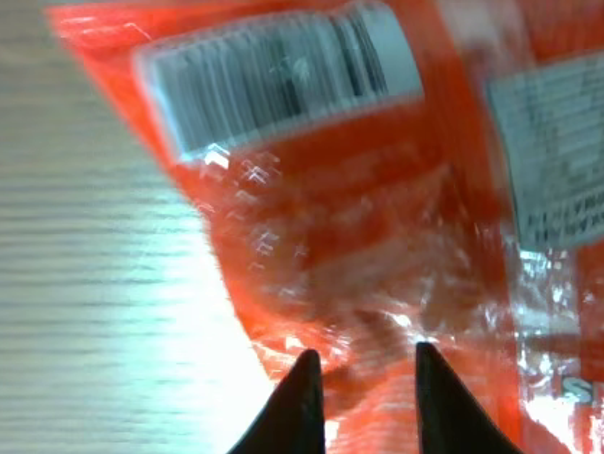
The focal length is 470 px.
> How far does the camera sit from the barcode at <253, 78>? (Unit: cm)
Roughly 7.8 cm.
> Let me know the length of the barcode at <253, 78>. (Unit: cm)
Approximately 4.4 cm.
